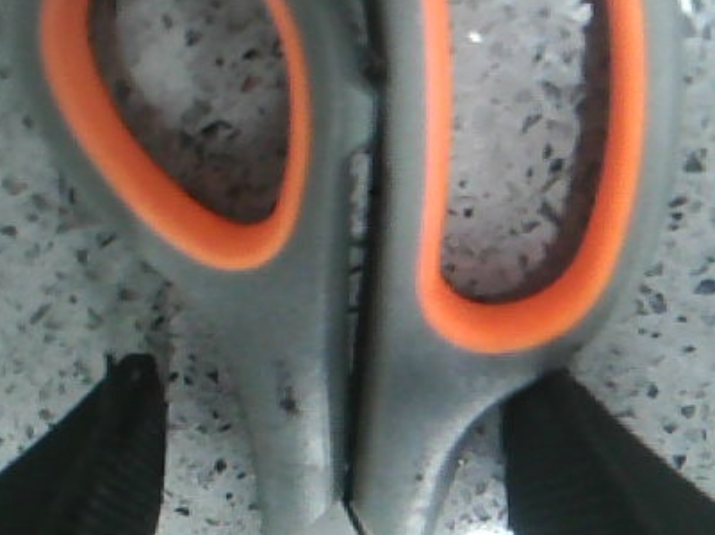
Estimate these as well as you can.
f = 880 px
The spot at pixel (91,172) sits 10.9 centimeters from the camera.
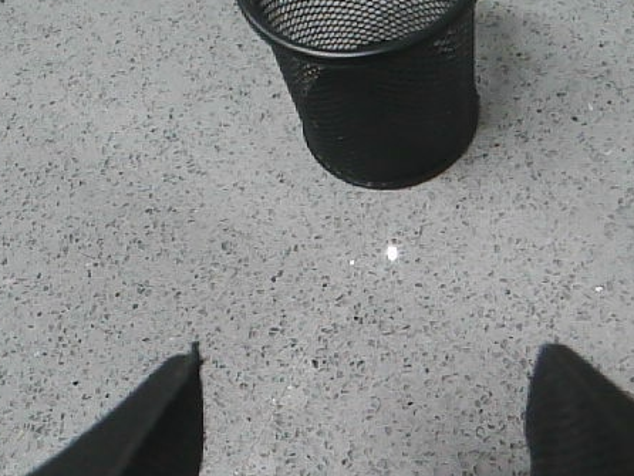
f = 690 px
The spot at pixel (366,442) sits 26.4 centimeters from the camera.
